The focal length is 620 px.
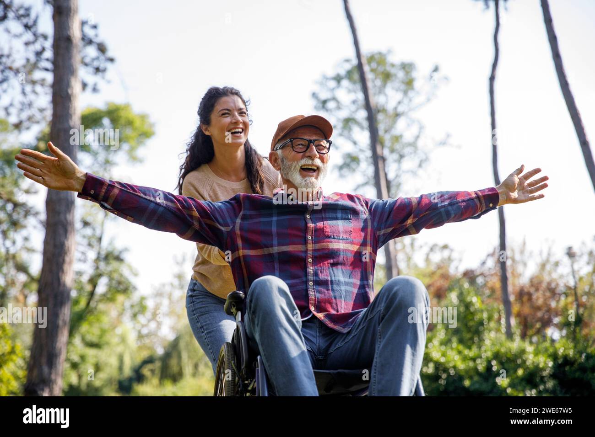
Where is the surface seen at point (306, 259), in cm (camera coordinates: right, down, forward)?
(4, 18, 273)

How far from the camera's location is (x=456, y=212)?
2979mm

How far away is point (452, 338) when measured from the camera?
36.0ft

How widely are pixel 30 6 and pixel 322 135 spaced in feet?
24.6

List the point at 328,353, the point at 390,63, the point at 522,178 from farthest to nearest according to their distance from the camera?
the point at 390,63 → the point at 522,178 → the point at 328,353

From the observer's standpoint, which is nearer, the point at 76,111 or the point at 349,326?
the point at 349,326

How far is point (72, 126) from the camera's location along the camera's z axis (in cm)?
711

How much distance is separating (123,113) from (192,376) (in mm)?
8647

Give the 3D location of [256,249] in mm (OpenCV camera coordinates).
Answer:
(-186, 141, 2771)

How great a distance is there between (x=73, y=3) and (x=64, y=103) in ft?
4.32

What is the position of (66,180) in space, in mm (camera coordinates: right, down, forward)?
(-952, -158, 2541)

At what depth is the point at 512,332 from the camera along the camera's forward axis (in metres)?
11.3

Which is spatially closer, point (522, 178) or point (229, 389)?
point (229, 389)

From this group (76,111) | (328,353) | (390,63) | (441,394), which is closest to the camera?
(328,353)

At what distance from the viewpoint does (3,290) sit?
65.8ft

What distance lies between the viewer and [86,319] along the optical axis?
62.9 ft

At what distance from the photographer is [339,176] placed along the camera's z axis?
68.7 feet

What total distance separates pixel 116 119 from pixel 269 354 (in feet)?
60.8

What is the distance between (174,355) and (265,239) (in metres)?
18.1

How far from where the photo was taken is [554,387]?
863 centimetres

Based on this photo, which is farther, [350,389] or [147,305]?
[147,305]

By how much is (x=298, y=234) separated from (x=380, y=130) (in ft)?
60.2

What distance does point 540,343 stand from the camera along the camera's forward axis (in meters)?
9.89
